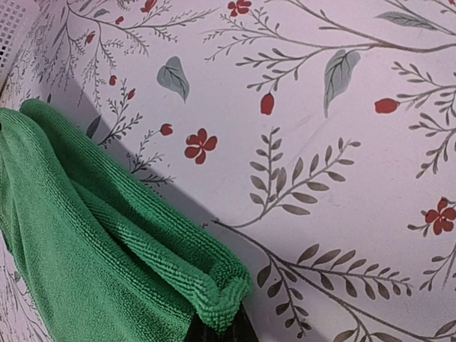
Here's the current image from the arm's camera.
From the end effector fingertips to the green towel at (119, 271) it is 4.7 cm.
